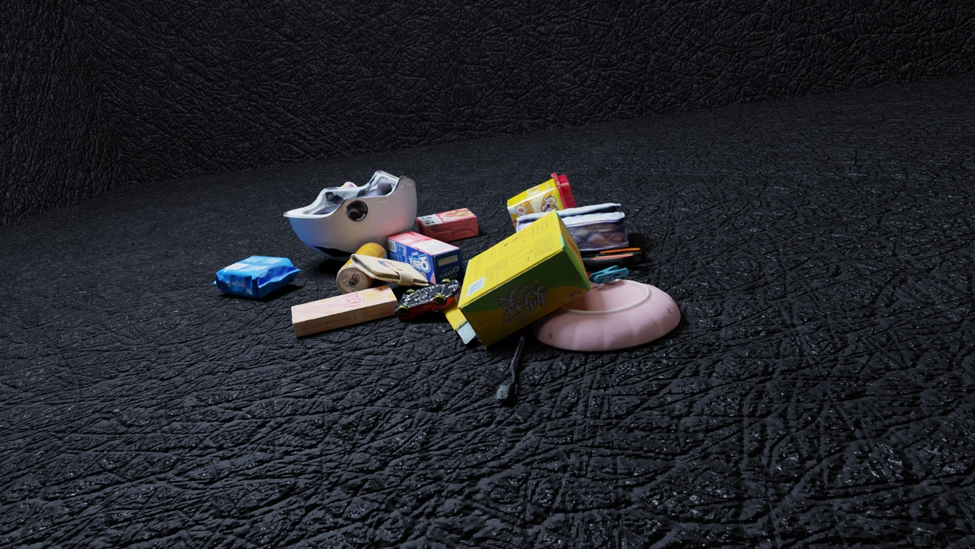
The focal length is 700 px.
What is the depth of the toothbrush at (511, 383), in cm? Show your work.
Edges: (525, 332), (501, 404)
True size across the view ≈ 8.8 cm
Size in the image = √((525 − 501)² + (404 − 332)²) = 76 px
Distance = focal length × true size / size in the image = 700 × 8.8 / 76 = 81.1 cm
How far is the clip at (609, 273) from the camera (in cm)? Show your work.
Edges: (589, 279), (628, 269)
True size across the view ≈ 5.5 cm
Size in the image = √((628 − 589)² + (279 − 269)²) = 40 px
Distance = focal length × true size / size in the image = 700 × 5.5 / 40 = 96.2 cm
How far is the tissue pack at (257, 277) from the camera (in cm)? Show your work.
Edges: (222, 292), (290, 260)
True size across the view ≈ 13.9 cm
Size in the image = √((290 − 222)² + (292 − 260)²) = 75 px
Distance = focal length × true size / size in the image = 700 × 13.9 / 75 = 129.7 cm
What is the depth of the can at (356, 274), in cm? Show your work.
Edges: (384, 247), (341, 293)
True size across the view ≈ 10.9 cm
Size in the image = √((384 − 341)² + (293 − 247)²) = 63 px
Distance = focal length × true size / size in the image = 700 × 10.9 / 63 = 121.1 cm
